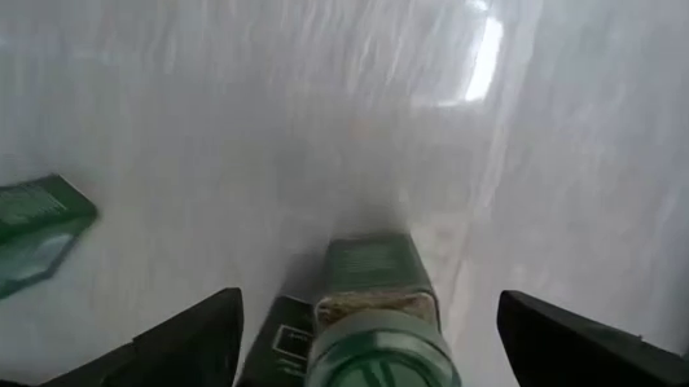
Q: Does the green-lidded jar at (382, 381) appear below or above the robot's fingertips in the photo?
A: Below
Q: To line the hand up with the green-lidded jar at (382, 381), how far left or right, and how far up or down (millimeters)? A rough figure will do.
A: 2mm right, 18mm down
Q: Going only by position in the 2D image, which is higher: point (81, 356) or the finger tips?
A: The finger tips
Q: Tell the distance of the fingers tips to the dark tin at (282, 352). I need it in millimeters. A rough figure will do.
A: Around 76mm
